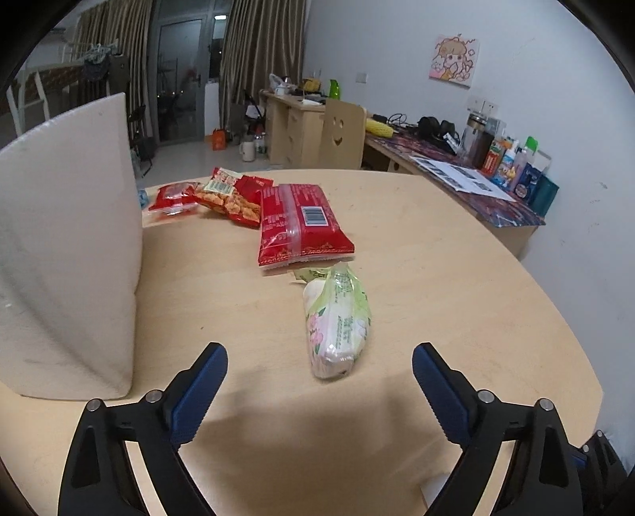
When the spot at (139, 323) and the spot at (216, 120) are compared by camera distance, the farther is the spot at (216, 120).
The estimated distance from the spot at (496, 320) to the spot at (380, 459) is 195 mm.
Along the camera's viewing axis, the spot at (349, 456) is 117 mm out.
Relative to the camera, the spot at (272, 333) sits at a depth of 173 mm.
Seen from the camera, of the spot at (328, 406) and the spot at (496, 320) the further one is the spot at (496, 320).
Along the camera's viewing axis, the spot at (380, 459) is 117 mm out.
